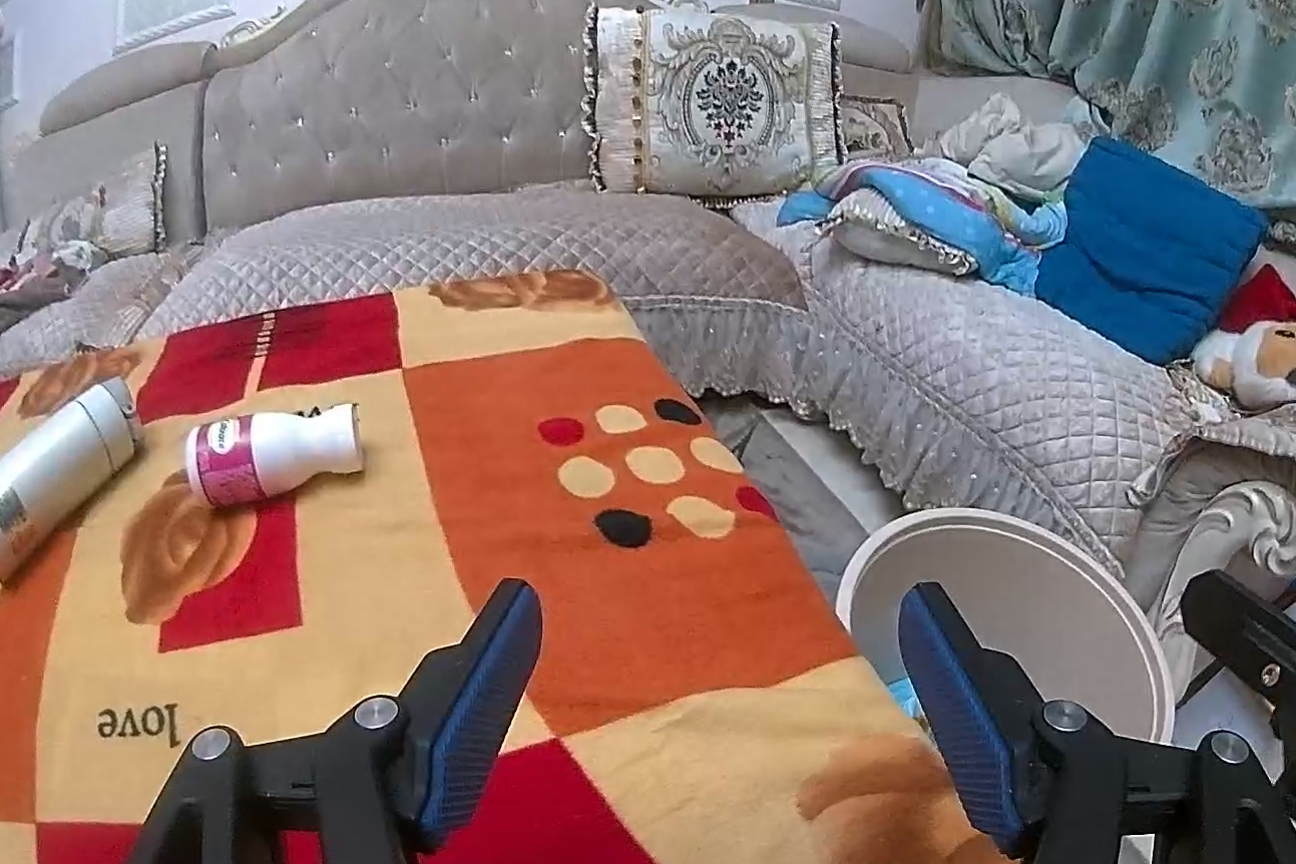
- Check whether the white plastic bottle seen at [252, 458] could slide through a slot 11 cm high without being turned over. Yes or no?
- Yes
